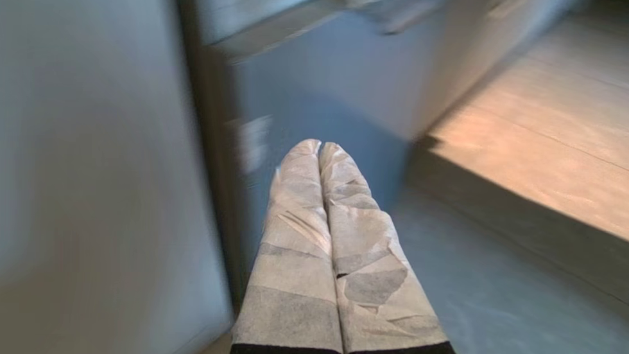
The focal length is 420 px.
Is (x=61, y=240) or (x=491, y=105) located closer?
(x=61, y=240)

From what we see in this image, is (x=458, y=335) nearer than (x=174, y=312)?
No

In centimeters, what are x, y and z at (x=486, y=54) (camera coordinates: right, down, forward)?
(65.1, -46.9, 166.3)

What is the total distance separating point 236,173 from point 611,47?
235.6 cm

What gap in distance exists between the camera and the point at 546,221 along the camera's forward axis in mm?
1413

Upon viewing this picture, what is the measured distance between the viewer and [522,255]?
131.3 cm

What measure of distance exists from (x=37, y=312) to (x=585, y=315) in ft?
4.222

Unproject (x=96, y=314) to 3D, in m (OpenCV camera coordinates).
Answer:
(-0.361, 0.227, 0.662)

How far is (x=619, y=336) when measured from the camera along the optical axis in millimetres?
1146

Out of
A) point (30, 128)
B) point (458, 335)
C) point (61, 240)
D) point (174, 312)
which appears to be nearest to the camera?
point (30, 128)

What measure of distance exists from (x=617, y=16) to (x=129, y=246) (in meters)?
2.925

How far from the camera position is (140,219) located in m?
0.636

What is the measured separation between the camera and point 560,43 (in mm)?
2276

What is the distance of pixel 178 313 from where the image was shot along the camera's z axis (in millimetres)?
853

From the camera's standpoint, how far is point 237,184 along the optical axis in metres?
0.715

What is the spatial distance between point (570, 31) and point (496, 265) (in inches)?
68.48

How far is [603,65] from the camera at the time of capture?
7.005ft

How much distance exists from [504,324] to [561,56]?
1.590 metres

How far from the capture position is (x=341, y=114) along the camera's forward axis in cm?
80.6

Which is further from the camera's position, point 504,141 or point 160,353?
point 504,141

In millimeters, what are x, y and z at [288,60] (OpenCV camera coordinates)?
(-40, -166, 599)

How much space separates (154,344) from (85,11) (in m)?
0.673

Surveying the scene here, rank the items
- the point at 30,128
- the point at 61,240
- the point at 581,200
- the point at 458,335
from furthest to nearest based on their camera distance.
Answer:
1. the point at 581,200
2. the point at 458,335
3. the point at 61,240
4. the point at 30,128
